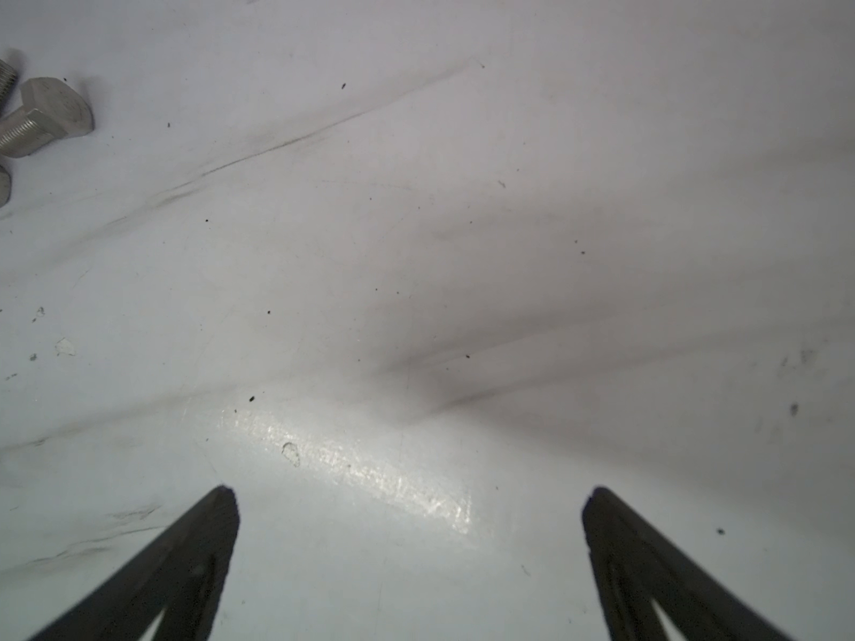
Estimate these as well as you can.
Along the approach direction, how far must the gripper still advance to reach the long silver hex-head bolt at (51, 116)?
12.6 cm
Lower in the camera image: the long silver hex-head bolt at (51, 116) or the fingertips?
The fingertips
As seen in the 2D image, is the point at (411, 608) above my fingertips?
No
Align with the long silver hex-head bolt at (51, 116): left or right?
Left
